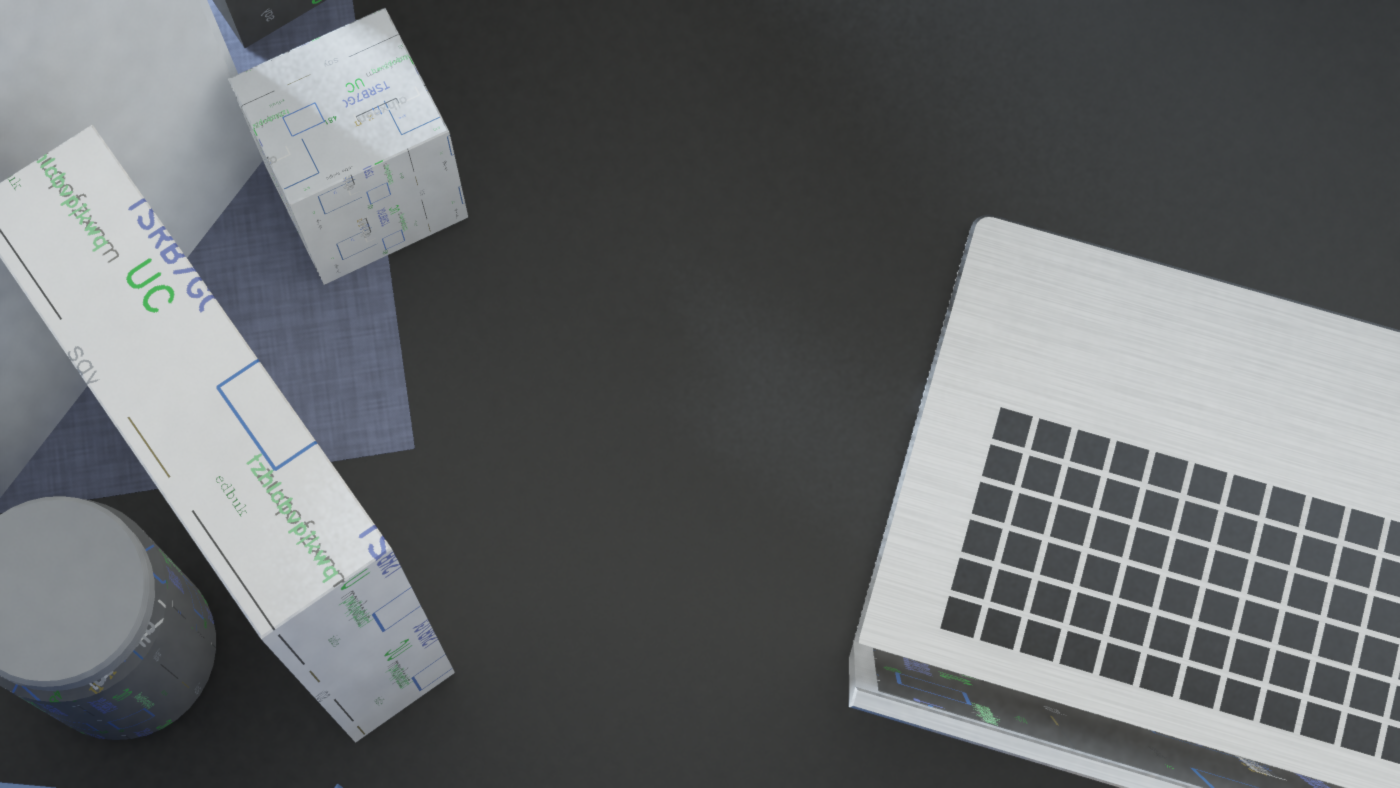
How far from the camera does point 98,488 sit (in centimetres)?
114.0

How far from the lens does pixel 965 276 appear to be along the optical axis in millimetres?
1164

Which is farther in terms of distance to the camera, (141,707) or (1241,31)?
(1241,31)

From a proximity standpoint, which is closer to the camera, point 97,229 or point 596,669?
point 97,229

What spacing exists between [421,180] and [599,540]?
188 millimetres

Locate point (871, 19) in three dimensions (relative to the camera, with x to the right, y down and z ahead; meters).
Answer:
(0.086, -0.188, 1.213)

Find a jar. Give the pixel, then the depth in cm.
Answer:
[98, 620], 98.0 cm

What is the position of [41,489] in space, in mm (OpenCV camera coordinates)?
(-311, 45, 1140)

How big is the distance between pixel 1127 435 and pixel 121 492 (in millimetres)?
477

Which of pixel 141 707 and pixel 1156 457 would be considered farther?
pixel 1156 457

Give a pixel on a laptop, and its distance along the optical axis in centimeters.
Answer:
(1145, 528), 113.1 centimeters

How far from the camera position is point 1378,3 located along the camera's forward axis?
122.0 centimetres

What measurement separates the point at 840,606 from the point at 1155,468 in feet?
0.533

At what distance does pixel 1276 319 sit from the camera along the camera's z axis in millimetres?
1160

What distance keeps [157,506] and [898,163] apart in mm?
395

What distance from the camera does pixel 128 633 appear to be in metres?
0.979

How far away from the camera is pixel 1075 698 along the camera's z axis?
110.9cm

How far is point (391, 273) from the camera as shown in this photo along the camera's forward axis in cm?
117.2

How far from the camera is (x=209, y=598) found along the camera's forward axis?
112.8cm
